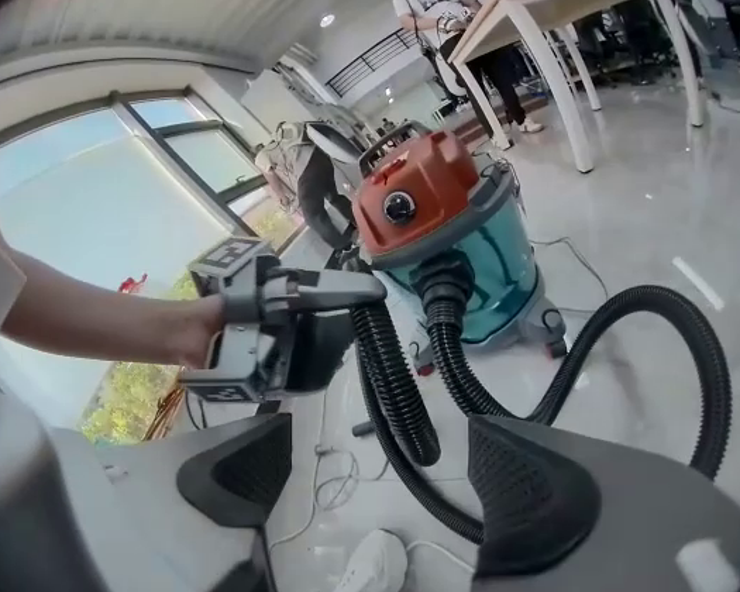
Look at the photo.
the depth at the spot at (458, 213)? I need it in mm. Use a full sentence. The distance from the camera to the spot at (458, 213) comes out to 252 mm.
What's the camera's distance to the spot at (371, 481)? I need it in mm. Use a full sentence. The estimated depth of the spot at (371, 481) from the camera is 394 mm.
Who is nearer to the camera, the spot at (299, 261) or the spot at (243, 140)? Use a full sentence. Of the spot at (299, 261) and the spot at (243, 140), the lower depth value goes to the spot at (299, 261).
Measure the spot at (561, 310) to the spot at (275, 161), straight line. I need it in mm. Use a full sentence. The spot at (561, 310) and the spot at (275, 161) sit about 1652 mm from each other.
